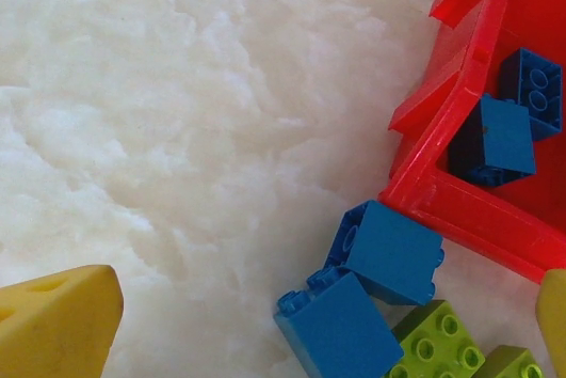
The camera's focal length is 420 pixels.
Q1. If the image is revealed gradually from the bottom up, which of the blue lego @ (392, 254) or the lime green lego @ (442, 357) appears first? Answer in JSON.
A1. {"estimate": "the lime green lego"}

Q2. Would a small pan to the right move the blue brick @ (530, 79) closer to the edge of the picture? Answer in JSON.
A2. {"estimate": "no"}

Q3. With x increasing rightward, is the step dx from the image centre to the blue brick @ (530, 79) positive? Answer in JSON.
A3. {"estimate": "yes"}

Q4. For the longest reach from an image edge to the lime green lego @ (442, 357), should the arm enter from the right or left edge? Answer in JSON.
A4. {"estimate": "left"}

